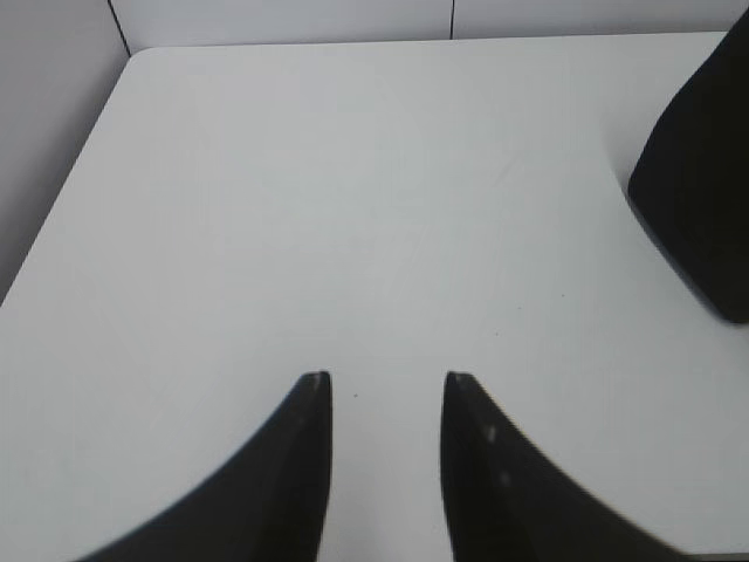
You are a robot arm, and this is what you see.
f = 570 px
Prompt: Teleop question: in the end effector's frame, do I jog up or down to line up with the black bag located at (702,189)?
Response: Move down.

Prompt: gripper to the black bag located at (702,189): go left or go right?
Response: I'm going with right.

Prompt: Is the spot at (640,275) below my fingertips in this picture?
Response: No.

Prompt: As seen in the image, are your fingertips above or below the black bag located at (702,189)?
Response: The fingertips appear below the black bag located at (702,189) in the image.

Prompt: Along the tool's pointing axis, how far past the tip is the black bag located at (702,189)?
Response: Still 33.3cm.

